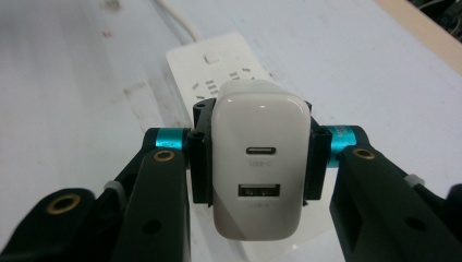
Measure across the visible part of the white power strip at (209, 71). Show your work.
True size ≈ 8.5 cm
Edges: (178, 87), (250, 50)
Size in the image = √((250 − 178)² + (87 − 50)²) = 81 px
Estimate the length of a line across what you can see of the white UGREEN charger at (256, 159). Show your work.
True size ≈ 3.4 cm
Edges: (213, 159), (305, 159)
Size in the image = 305 − 213 = 92 px
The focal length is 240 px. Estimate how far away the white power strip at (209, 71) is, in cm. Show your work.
Depth = focal length × true size / size in the image = 240 × 8.5 / 81 = 25.2 cm
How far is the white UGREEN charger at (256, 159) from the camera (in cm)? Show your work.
Depth = focal length × true size / size in the image = 240 × 3.4 / 92 = 8.9 cm
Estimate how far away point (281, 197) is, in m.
0.089
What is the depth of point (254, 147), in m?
0.085
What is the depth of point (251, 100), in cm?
8.1
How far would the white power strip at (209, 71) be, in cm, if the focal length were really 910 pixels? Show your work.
Depth = focal length × true size / size in the image = 910 × 8.5 / 81 = 95.5 cm
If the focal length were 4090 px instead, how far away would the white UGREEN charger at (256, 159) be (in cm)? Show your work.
Depth = focal length × true size / size in the image = 4090 × 3.4 / 92 = 151.2 cm
